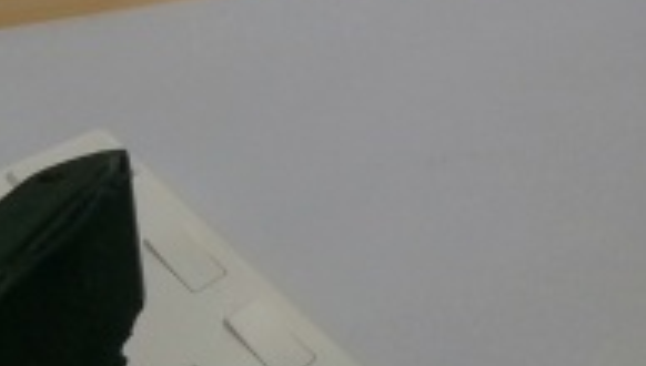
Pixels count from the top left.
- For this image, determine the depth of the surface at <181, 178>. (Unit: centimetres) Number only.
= 31.6
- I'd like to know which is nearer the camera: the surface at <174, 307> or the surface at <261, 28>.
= surface at <174, 307>
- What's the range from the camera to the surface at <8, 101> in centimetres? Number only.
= 34.1
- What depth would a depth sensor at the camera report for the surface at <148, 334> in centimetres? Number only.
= 23.1
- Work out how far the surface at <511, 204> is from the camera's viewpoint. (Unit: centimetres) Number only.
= 32.5
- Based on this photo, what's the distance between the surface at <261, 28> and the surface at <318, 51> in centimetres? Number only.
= 3.7
